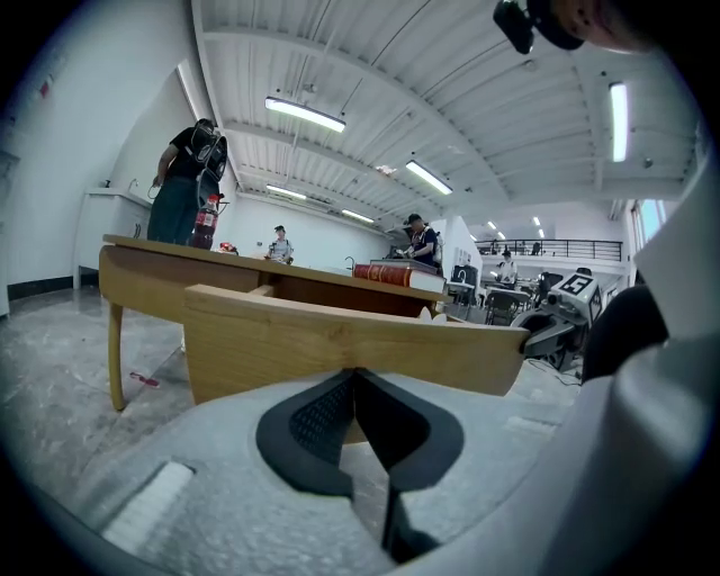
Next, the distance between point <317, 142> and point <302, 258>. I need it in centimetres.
Estimated: 334.3 cm.
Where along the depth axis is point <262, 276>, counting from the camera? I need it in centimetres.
It's about 25.2 cm away.
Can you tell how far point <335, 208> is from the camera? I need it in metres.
I'd estimate 5.359 m.
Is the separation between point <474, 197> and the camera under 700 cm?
Yes.
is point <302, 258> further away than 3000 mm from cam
Yes.
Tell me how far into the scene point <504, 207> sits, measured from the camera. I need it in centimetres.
Approximately 311.8 cm.
